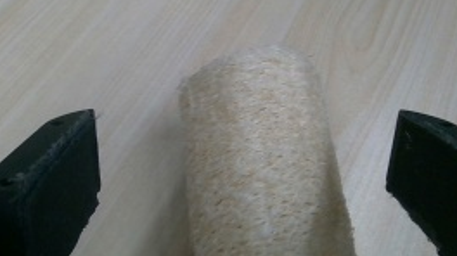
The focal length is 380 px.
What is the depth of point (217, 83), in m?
0.115
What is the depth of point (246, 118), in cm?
10.8
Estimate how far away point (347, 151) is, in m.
0.160
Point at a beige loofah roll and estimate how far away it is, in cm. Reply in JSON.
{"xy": [270, 224], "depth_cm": 9.6}
